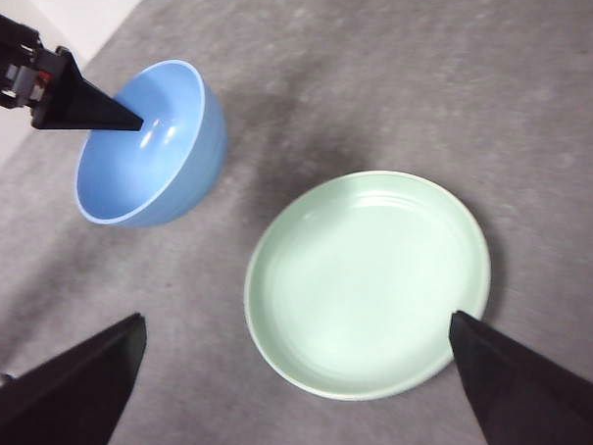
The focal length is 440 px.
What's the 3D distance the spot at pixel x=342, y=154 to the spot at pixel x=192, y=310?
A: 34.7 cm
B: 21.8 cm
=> B
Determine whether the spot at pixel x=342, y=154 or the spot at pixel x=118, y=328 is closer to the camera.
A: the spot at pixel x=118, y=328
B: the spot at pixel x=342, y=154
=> A
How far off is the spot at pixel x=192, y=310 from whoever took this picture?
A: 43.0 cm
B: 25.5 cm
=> A
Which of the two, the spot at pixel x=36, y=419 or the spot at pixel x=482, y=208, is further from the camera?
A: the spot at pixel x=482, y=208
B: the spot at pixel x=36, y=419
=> A
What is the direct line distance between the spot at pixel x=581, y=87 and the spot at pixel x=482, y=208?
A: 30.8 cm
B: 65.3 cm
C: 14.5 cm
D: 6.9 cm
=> C
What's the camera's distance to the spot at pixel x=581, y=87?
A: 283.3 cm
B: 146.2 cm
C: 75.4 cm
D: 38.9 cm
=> D
